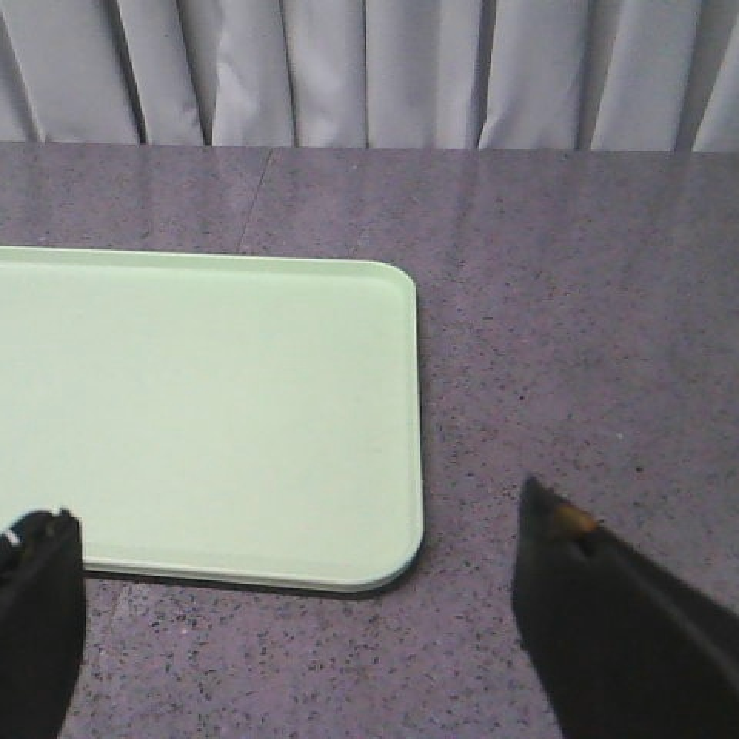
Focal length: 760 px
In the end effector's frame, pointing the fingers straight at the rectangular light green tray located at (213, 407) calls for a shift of 4.1 cm left and 10.4 cm down.
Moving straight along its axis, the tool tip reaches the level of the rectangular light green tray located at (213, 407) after 28.1 cm.
